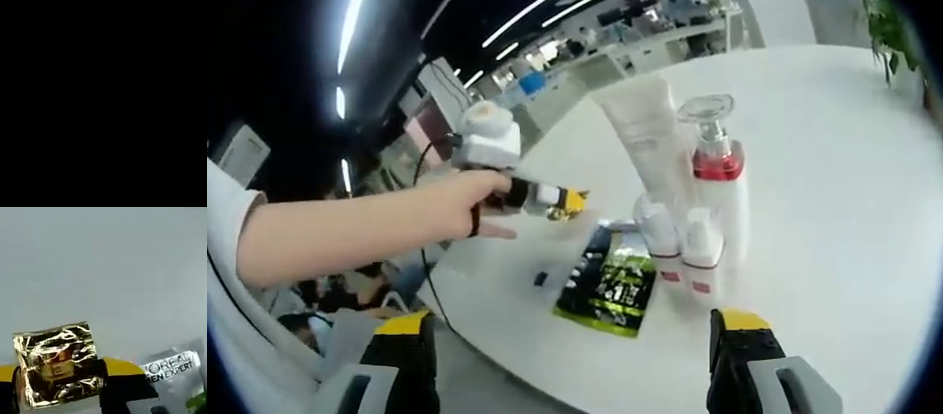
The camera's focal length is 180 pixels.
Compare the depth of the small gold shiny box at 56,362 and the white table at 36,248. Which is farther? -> The white table.
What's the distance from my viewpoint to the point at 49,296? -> 18.9 cm.
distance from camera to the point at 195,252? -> 28.1 cm.
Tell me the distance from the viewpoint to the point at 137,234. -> 27.1 cm.
